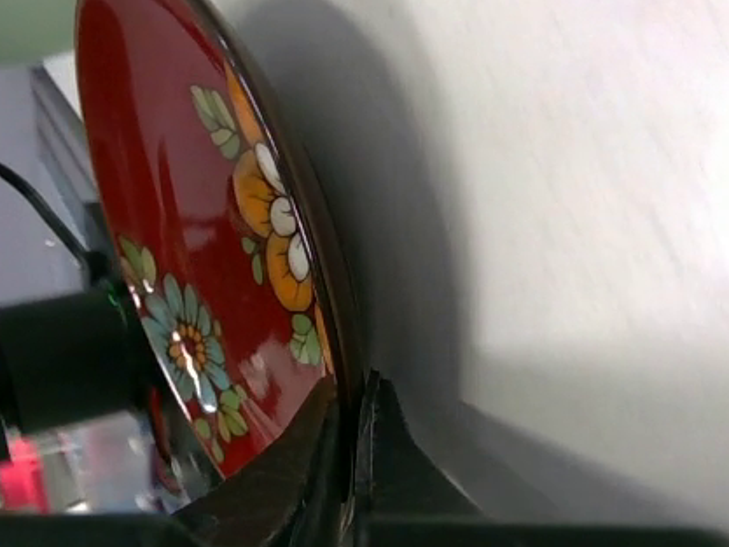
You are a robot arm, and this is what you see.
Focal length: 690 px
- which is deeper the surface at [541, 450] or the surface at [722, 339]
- The surface at [541, 450]
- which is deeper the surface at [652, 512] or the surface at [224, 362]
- The surface at [224, 362]
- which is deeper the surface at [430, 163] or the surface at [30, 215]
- The surface at [30, 215]
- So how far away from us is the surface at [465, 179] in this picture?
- About 119 mm
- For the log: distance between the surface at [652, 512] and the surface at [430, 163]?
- About 69 mm
